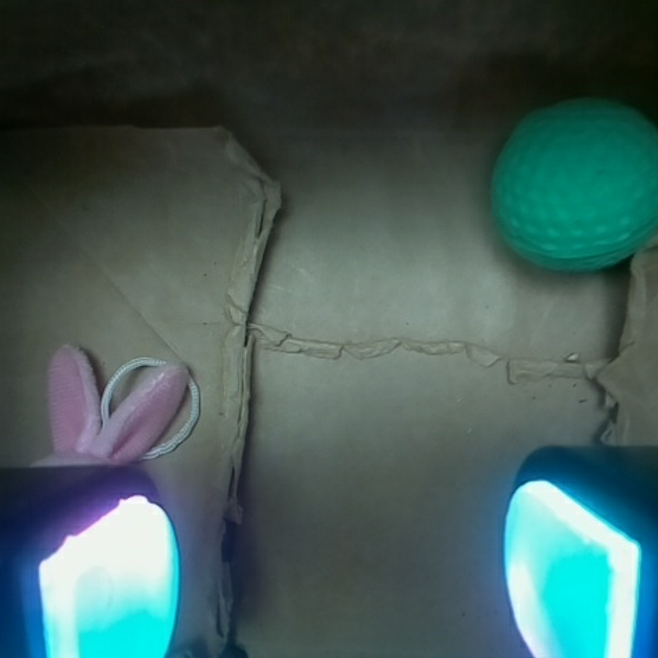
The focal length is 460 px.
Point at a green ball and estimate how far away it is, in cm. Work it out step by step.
Pixel: (584, 185)
Edge pixels: (543, 264), (622, 105)
Size in pixels = √((622 - 543)² + (264 - 105)²) = 178 px
Physical size ≈ 3.8 cm
Distance = focal length · physical size / size in pixels = 460 · 3.8 / 178 = 9.8 cm
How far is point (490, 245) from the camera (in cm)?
13.0
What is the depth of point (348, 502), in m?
0.13
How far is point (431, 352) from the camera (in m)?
0.13
